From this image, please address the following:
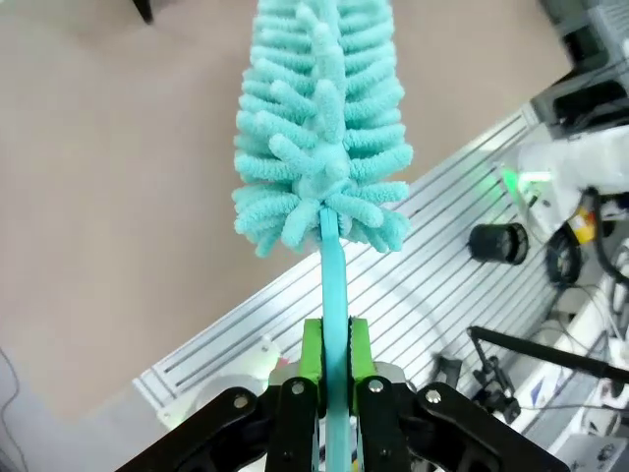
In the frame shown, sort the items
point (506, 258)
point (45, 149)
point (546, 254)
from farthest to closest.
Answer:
1. point (546, 254)
2. point (506, 258)
3. point (45, 149)

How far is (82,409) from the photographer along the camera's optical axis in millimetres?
369

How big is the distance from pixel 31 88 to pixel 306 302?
1.794 ft

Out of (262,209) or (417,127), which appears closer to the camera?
(262,209)

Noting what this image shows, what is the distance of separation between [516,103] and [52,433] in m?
1.167

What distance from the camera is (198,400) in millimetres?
529

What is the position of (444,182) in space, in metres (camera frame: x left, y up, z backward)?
(-0.260, 0.118, -0.675)

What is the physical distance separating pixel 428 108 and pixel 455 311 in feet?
1.352

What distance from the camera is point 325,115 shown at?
0.121 metres

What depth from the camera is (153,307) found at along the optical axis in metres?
0.400

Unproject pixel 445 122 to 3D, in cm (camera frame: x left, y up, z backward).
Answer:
(-20.3, 18.4, -50.7)

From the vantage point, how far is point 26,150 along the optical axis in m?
0.345

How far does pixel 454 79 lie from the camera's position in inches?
20.13

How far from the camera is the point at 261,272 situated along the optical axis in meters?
0.435

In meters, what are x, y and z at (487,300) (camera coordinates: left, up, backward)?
(-0.381, -0.130, -0.715)

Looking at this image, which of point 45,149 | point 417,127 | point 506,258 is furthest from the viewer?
point 506,258

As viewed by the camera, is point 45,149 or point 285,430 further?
point 45,149

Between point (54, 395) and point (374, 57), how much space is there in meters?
0.524

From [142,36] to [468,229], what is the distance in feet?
2.222

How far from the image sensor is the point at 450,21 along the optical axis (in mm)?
511

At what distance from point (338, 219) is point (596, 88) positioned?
8.265ft

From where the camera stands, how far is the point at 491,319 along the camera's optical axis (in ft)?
2.362

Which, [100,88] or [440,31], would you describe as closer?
[100,88]
